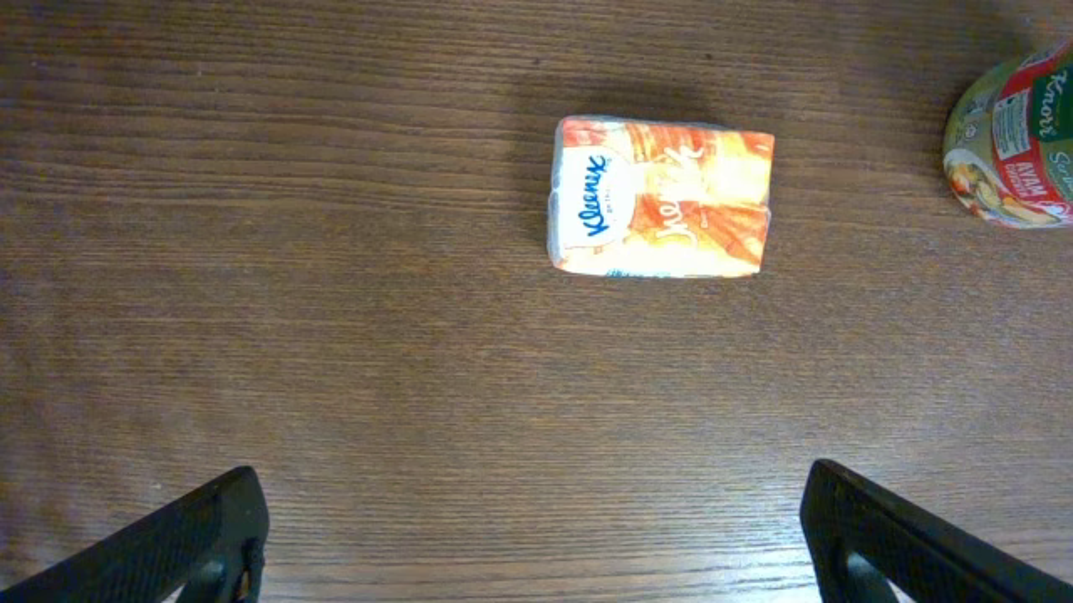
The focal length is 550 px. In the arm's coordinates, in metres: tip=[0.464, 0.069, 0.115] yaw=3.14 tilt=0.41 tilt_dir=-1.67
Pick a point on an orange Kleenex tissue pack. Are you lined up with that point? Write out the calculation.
Orange Kleenex tissue pack: at (658, 206)
Spot straight below the gripper: (522, 371)
Error right in the picture ≈ 0.046 m
Error up in the picture ≈ 0.062 m
Picture right, in the arm's axes = (cos(yaw), sin(yaw)) = (cos(3.14), sin(3.14)) = (-1.000, 0.002)
Picture up, in the arm's axes = (-sin(yaw), cos(yaw)) = (-0.002, -1.000)
Move = error right × picture right + error up × picture up = 0.046 × (-1.000, 0.002) + 0.062 × (-0.002, -1.000) = (-0.046, -0.062) m
Goal = tip + move = (0.464, 0.069) + (-0.046, -0.062) = (0.418, 0.007) m
Distance to move = √((-0.046)² + (-0.062)²) = 0.077 m
Lined up (within 0.02 m)? 0.077 ≥ 0.02, so no
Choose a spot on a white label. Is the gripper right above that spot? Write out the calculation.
White label: at (1011, 108)
Spot straight below the gripper: (522, 371)
Error right in the picture ≈ 0.167 m
Error up in the picture ≈ 0.096 m
Picture right, in the arm's axes = (cos(yaw), sin(yaw)) = (cos(3.14), sin(3.14)) = (-1.000, 0.002)
Picture up, in the arm's axes = (-sin(yaw), cos(yaw)) = (-0.002, -1.000)
Move = error right × picture right + error up × picture up = 0.167 × (-1.000, 0.002) + 0.096 × (-0.002, -1.000) = (-0.167, -0.096) m
Goal = tip + move = (0.464, 0.069) + (-0.167, -0.096) = (0.297, -0.027) m
Distance to move = √((-0.167)² + (-0.096)²) = 0.193 m
Lined up (within 0.02 m)? 0.193 ≥ 0.02, so no
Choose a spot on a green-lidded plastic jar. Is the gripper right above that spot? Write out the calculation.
Green-lidded plastic jar: at (1008, 144)
Spot straight below the gripper: (522, 371)
Error right in the picture ≈ 0.166 m
Error up in the picture ≈ 0.083 m
Picture right, in the arm's axes = (cos(yaw), sin(yaw)) = (cos(3.14), sin(3.14)) = (-1.000, 0.002)
Picture up, in the arm's axes = (-sin(yaw), cos(yaw)) = (-0.002, -1.000)
Move = error right × picture right + error up × picture up = 0.166 × (-1.000, 0.002) + 0.083 × (-0.002, -1.000) = (-0.166, -0.083) m
Goal = tip + move = (0.464, 0.069) + (-0.166, -0.083) = (0.298, -0.014) m
Distance to move = √((-0.166)² + (-0.083)²) = 0.186 m
Lined up (within 0.02 m)? 0.186 ≥ 0.02, so no
